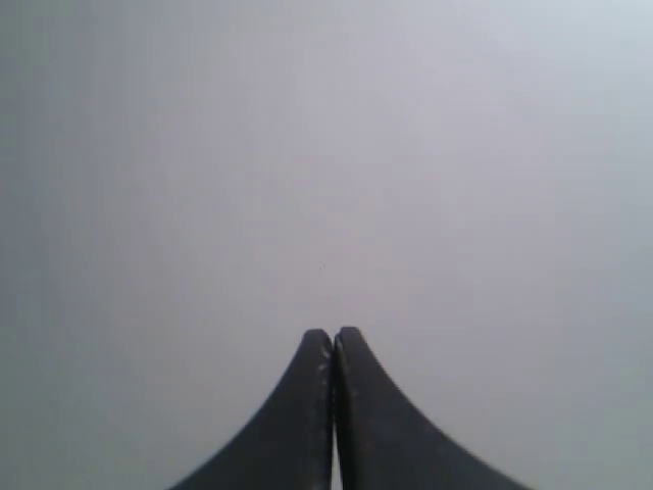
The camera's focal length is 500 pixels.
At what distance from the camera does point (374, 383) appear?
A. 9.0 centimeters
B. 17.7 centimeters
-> A
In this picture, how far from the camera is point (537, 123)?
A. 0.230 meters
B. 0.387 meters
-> B
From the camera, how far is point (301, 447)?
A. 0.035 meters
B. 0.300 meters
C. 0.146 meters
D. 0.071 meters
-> D
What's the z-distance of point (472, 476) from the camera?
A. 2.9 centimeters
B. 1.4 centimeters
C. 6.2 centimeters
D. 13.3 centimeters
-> C
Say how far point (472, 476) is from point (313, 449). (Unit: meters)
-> 0.022 meters
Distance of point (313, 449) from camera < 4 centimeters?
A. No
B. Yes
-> A
